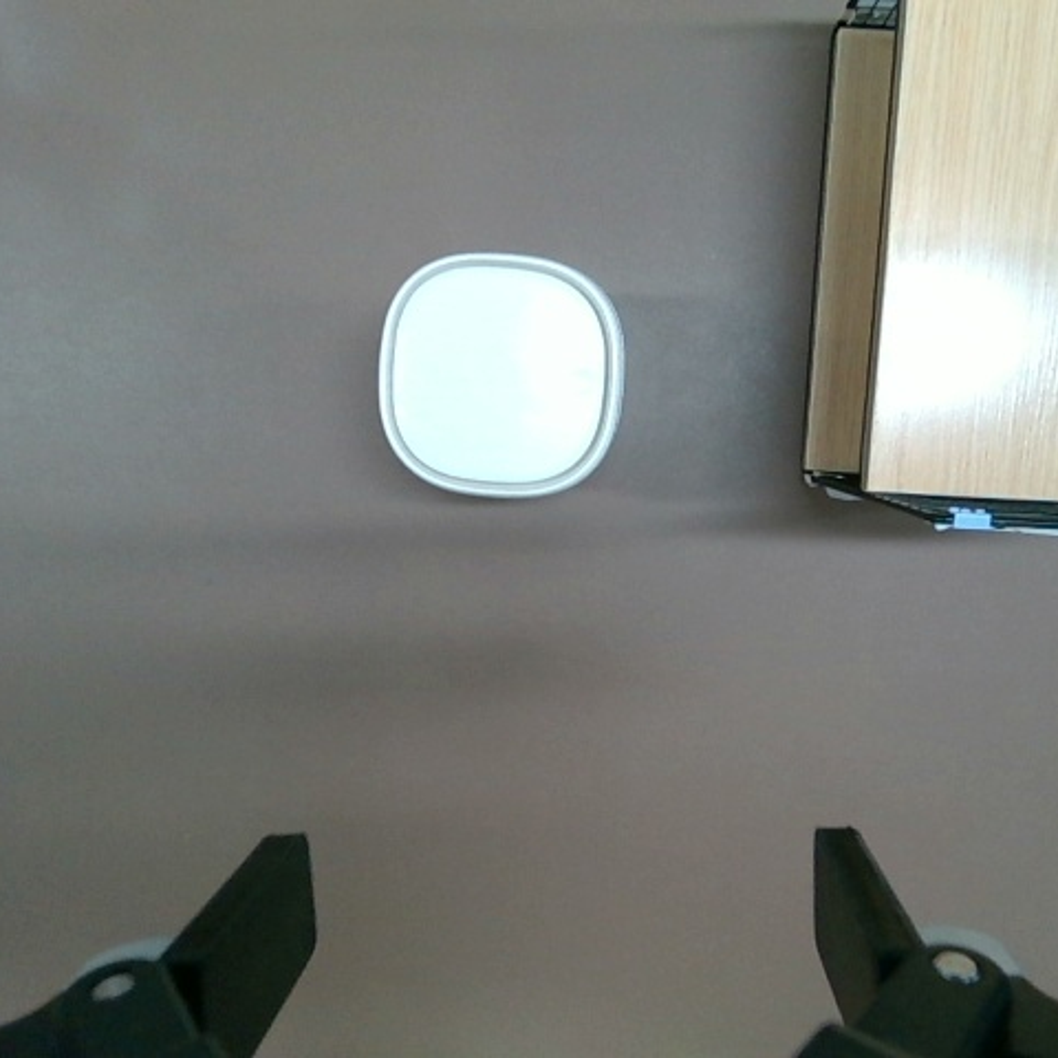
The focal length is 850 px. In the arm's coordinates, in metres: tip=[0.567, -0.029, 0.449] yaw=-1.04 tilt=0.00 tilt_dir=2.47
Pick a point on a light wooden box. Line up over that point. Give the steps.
Light wooden box: at (1019, 285)
Spot straight below the gripper: (617, 523)
Error right in the image ≈ 0.210 m
Error up in the image ≈ 0.138 m
Image right, in the arm's axes = (cos(yaw), sin(yaw)) = (cos(-1.04), sin(-1.04)) = (0.506, -0.862)
Image up, in the arm's axes = (-sin(yaw), cos(yaw)) = (0.862, 0.506)
Move = error right * image right + error up * image up = 0.210 * (0.506, -0.862) + 0.138 * (0.862, 0.506) = (0.225, -0.111) m
Target = tip + move = (0.567, -0.029) + (0.225, -0.111) = (0.792, -0.140) m
Distance to move = sqrt(0.225^2 + (-0.111)^2) = 0.251 m
Lined up before the move (within 0.02 m)? 0.251 >= 0.02, so no
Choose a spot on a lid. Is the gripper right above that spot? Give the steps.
Lid: at (499, 347)
Spot straight below the gripper: (617, 523)
Error right in the image ≈ -0.058 m
Error up in the image ≈ 0.113 m
Image right, in the arm's axes = (cos(yaw), sin(yaw)) = (cos(-1.04), sin(-1.04)) = (0.506, -0.862)
Image up, in the arm's axes = (-sin(yaw), cos(yaw)) = (0.862, 0.506)
Move = error right * image right + error up * image up = -0.058 * (0.506, -0.862) + 0.113 * (0.862, 0.506) = (0.068, 0.107) m
Target = tip + move = (0.567, -0.029) + (0.068, 0.107) = (0.635, 0.078) m
Distance to move = sqrt(0.068^2 + 0.107^2) = 0.127 m
Lined up (within 0.02 m)? 0.127 >= 0.02, so no
